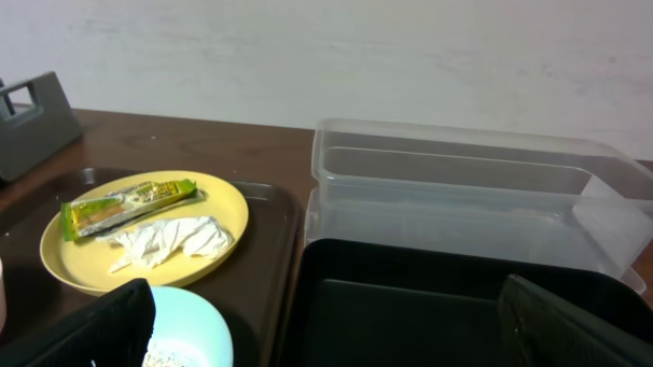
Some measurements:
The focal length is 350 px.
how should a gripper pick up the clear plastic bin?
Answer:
grip it gently by the rim and lift it slowly so the thin plastic doesn't bend or crack.
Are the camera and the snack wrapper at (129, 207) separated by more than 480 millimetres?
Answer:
no
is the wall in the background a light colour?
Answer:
yes, the wall at the back is a plain whitish colour.
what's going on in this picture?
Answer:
a dark table against a pale wall holds a tray with a yellow plate carrying a wrapper and crumpled white paper, a light blue dish, and clear and black bins, with dark gripper fingers at the bottom edges.
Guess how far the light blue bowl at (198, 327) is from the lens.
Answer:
230 millimetres
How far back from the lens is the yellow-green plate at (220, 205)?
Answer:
389 millimetres
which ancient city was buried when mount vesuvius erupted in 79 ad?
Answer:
pompeii was buried by the eruption of mount vesuvius.
